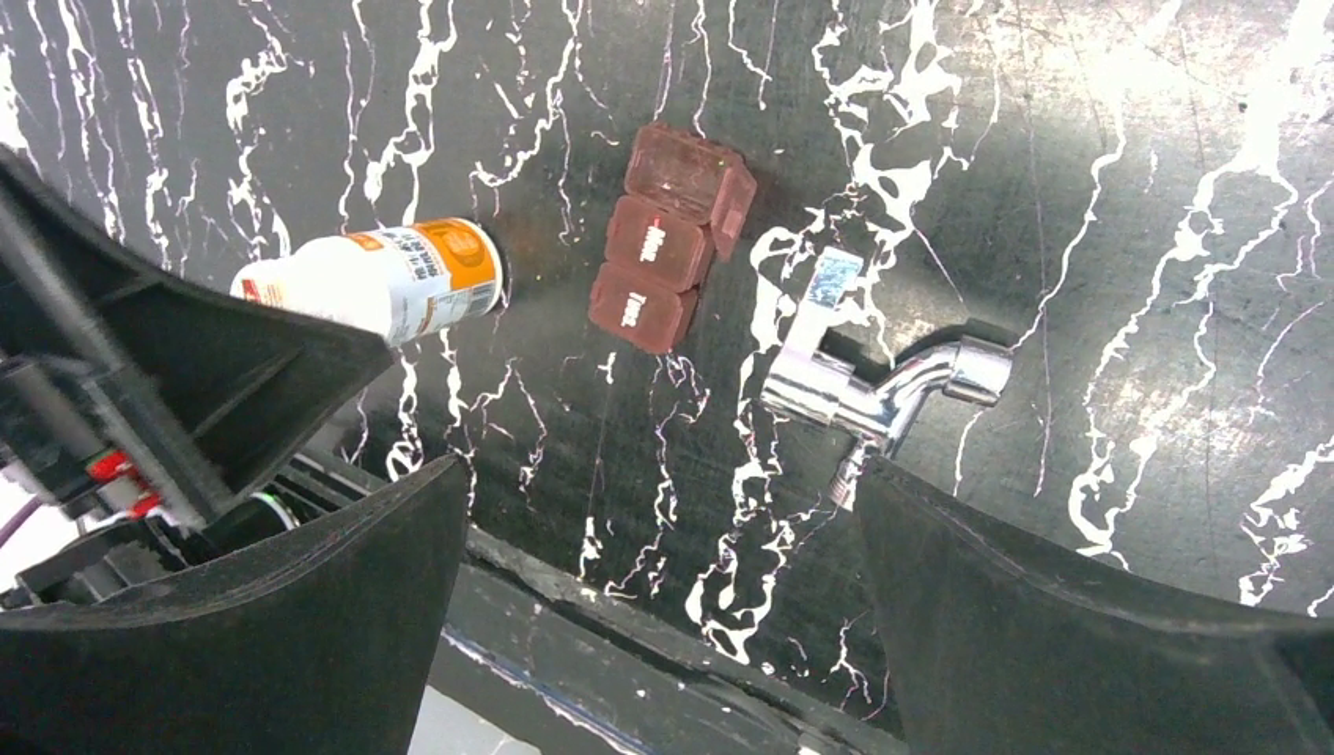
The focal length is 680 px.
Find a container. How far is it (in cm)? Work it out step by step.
Pixel: (659, 247)
Edge pixels: (609, 224), (708, 268)
Span in pixels = √((708 − 609)² + (268 − 224)²) = 108 px
True span ≈ 4.4 cm
Depth = focal length × true span / span in pixels = 680 × 4.4 / 108 = 27.7 cm
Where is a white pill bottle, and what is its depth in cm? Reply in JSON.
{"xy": [395, 282], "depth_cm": 27.5}
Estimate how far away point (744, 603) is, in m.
0.33
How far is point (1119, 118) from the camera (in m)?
0.21
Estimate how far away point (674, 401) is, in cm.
31.5
